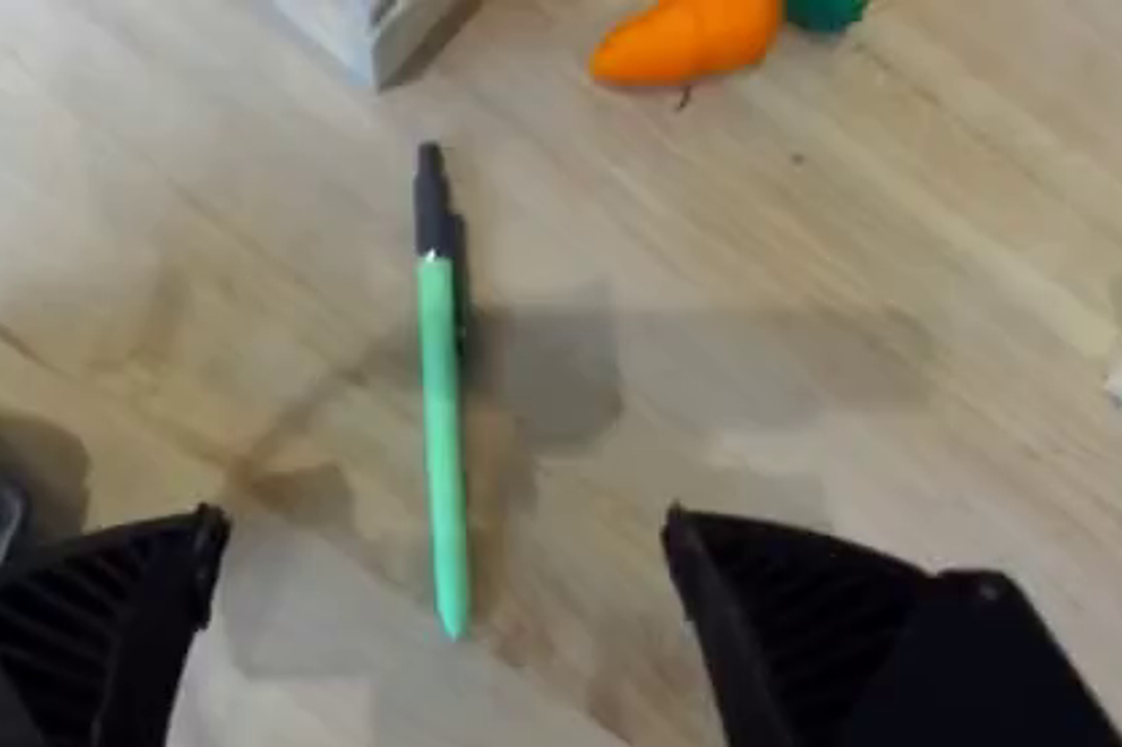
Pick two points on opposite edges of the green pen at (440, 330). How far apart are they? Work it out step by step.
True span ≈ 15.1 cm
Endpoints: (435, 145), (450, 635)
Span in pixels = sqrt((450 - 435)^2 + (635 - 145)^2) = 490 px
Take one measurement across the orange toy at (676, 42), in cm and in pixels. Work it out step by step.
True span ≈ 4.8 cm
Endpoints: (603, 42), (769, 42)
Span in pixels = 769 - 603 = 166 px
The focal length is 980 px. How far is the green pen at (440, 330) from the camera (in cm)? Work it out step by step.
Depth = focal length * true span / span in pixels = 980 * 15.1 / 490 = 30.2 cm
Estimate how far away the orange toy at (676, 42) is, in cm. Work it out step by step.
Depth = focal length * true span / span in pixels = 980 * 4.8 / 166 = 28.3 cm
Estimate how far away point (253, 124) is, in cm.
30.2
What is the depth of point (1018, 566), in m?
0.319
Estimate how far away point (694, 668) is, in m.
0.317
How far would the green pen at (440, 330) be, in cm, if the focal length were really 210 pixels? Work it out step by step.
Depth = focal length * true span / span in pixels = 210 * 15.1 / 490 = 6.5 cm
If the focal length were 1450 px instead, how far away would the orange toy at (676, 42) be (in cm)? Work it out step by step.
Depth = focal length * true span / span in pixels = 1450 * 4.8 / 166 = 41.9 cm
